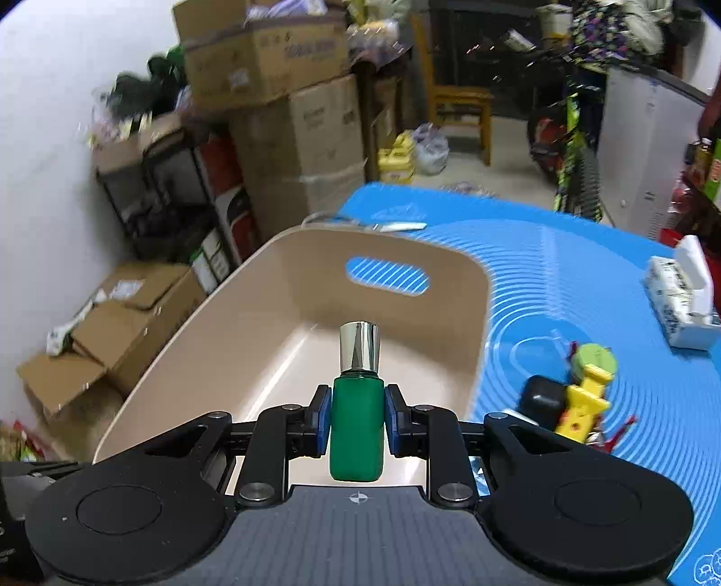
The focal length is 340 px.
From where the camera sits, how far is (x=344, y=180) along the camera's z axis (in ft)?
3.596

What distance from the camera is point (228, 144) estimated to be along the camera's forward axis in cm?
90.5

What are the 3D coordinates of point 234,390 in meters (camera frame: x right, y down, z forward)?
(-0.118, 0.067, 0.292)

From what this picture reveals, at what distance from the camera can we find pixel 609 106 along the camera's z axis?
1139mm

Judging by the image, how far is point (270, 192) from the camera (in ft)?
3.236

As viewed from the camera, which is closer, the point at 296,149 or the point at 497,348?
the point at 497,348

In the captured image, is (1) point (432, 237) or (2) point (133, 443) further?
(1) point (432, 237)

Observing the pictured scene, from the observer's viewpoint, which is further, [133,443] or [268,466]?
[133,443]

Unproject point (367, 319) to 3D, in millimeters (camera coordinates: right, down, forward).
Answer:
(7, 2, 357)

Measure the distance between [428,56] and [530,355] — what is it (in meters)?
1.903

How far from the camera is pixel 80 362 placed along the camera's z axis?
2.132ft

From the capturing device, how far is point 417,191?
1.941 ft

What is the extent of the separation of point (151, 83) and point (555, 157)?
4.523 ft

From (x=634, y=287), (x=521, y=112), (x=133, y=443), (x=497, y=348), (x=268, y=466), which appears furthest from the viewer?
(x=521, y=112)

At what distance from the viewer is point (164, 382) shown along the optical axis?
216mm

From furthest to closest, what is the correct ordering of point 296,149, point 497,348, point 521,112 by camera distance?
point 521,112
point 296,149
point 497,348

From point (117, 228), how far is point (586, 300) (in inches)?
51.58

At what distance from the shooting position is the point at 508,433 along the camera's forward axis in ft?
0.258

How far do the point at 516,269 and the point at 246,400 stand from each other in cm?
37.3

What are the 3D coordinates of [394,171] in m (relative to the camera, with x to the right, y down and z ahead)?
(0.151, -0.649, 1.394)

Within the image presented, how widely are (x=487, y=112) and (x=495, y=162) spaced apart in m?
0.339

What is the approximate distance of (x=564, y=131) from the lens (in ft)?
3.738

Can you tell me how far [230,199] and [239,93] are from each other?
1.326 feet
